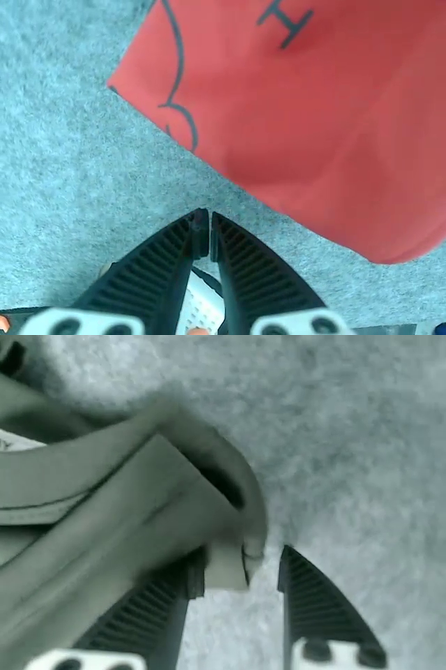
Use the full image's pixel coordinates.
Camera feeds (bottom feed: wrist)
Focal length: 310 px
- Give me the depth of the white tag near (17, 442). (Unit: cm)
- 12.0 cm.
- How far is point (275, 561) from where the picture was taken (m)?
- 0.135 m.
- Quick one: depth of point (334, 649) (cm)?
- 7.7 cm.
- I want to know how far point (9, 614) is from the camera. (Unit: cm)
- 10.6 cm.
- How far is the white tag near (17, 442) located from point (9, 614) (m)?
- 0.063 m.
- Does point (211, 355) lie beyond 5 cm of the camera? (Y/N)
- Y.
